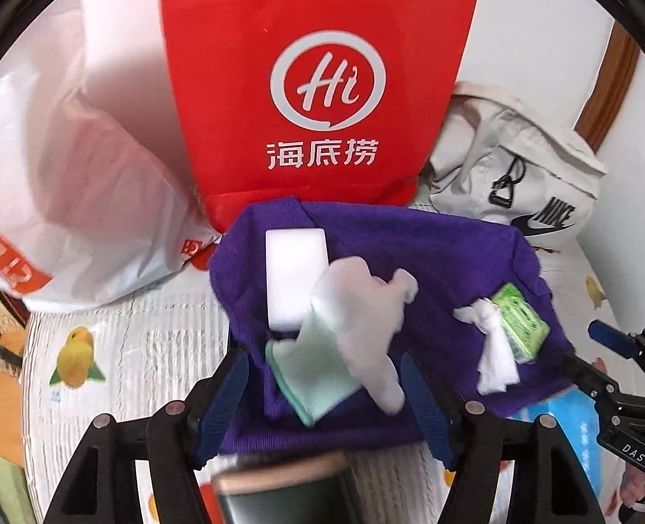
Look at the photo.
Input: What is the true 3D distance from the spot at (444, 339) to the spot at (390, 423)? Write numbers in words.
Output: nine centimetres
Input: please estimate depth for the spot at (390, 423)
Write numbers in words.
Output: eighteen centimetres
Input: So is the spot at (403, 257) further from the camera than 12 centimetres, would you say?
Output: yes
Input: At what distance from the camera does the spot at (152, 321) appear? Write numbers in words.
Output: twenty-one centimetres
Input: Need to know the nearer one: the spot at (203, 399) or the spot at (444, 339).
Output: the spot at (203, 399)
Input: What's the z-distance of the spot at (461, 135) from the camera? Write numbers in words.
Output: twenty-five centimetres
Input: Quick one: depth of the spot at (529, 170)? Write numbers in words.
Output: twenty-three centimetres
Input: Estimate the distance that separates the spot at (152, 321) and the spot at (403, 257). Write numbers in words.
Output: twenty-six centimetres
